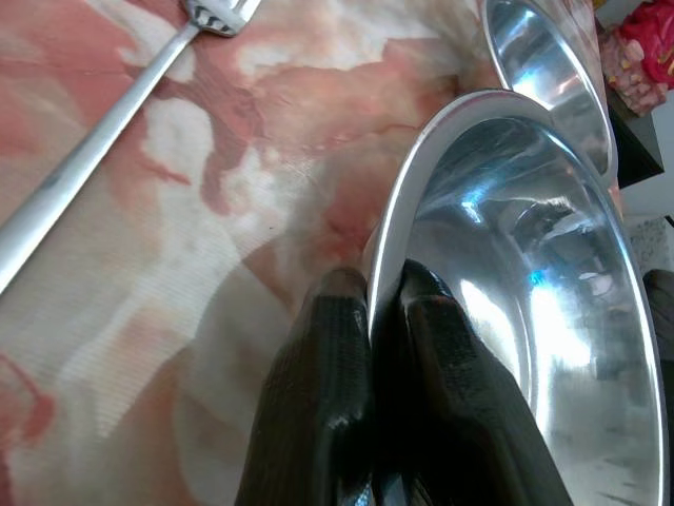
Query: Say the depth of the fork @ 96,148. [centimetres]
Result: 11.1
Query: Judge whether the surface at 565,402 lies more than 9cm away from the camera.
Result: Yep.
Query: Which of these is closer to the viewer: the surface at 559,374 or the surface at 197,385?
Result: surface at 197,385
Query: Let me know the depth of the surface at 617,304. [centimetres]
Result: 18.1
Query: Quick one: depth of the surface at 38,136, in centimetres?
Result: 10.6
